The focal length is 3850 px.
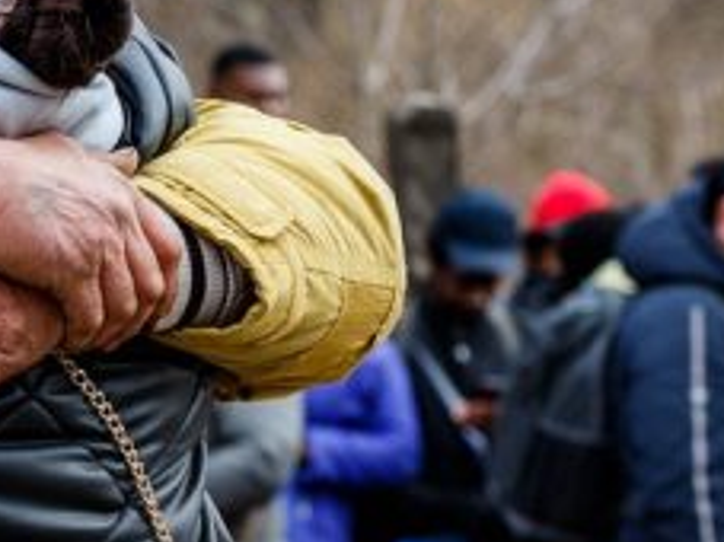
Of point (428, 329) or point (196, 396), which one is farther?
point (428, 329)

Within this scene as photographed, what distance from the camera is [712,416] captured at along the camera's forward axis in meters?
8.43

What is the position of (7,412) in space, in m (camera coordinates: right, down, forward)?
(-0.30, 0.12, 3.29)

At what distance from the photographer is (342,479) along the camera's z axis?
9.75 m

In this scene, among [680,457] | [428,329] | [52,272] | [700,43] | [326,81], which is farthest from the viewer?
[700,43]

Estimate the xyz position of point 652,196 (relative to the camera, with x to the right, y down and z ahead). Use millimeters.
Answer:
(2104, -546, 28250)

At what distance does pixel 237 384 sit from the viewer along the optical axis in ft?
11.9

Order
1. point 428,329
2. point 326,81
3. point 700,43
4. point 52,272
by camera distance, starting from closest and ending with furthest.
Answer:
point 52,272 < point 428,329 < point 326,81 < point 700,43

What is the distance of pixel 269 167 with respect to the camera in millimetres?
3575

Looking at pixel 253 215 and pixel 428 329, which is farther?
pixel 428 329

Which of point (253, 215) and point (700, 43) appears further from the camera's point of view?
point (700, 43)

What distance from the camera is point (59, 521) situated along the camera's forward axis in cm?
328

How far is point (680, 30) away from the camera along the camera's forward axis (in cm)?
2847

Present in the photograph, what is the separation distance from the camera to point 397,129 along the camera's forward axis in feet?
45.1

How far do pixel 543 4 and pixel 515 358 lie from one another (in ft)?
45.1

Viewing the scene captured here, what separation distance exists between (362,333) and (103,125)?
36cm

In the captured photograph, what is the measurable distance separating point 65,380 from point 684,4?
24.8m

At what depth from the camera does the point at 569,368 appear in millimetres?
8783

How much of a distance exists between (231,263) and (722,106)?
25.6m

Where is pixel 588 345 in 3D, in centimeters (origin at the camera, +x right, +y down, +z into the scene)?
(51, 17, 875)

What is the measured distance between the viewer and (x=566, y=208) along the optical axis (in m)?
11.1

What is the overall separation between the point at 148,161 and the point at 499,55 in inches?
806

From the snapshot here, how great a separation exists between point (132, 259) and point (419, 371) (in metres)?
6.84
